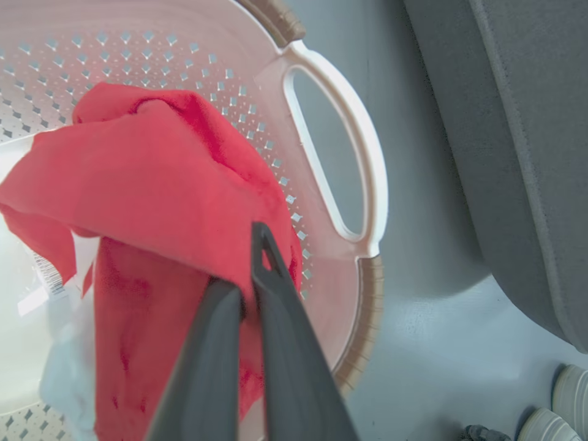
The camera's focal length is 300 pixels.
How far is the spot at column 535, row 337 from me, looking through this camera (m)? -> 0.515m
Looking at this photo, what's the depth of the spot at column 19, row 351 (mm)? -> 198mm
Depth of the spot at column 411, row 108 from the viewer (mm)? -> 409mm
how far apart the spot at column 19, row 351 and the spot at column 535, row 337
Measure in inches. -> 26.5in
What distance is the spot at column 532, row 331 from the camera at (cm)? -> 51.0cm
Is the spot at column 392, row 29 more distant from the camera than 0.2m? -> yes
